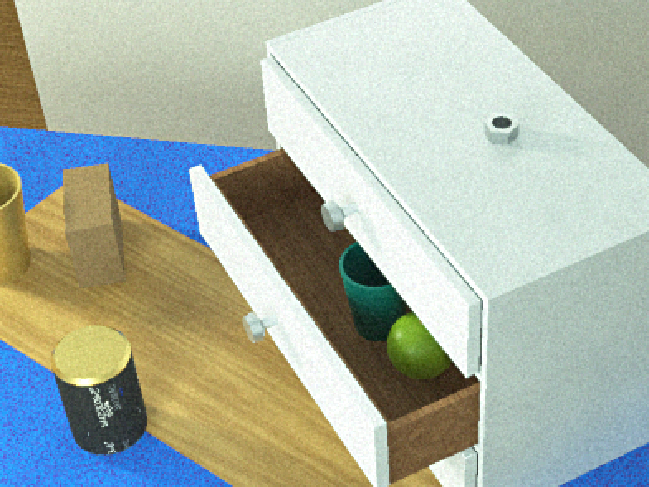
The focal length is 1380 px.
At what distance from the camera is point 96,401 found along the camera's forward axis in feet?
4.156

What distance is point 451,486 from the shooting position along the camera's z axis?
124.2cm

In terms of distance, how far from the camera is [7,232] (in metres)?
1.455

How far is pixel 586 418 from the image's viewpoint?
1.215 metres

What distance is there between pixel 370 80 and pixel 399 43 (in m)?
0.061

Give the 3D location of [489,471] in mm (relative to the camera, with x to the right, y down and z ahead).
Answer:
(143, 198, 1192)

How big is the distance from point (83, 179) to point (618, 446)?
24.75 inches

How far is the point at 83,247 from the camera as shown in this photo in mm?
1453

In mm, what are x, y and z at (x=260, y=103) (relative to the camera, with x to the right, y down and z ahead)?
(-90, -198, 1972)

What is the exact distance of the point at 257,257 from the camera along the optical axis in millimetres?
1240

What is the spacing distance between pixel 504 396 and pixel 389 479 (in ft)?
0.389

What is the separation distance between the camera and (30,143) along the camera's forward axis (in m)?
1.682

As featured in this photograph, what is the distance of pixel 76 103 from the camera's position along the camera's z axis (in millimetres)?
2043

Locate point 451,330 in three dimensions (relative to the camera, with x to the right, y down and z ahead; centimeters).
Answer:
(10.1, 6.9, 110.1)

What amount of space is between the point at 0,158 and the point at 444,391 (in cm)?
70.3

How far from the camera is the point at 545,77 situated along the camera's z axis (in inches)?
48.66
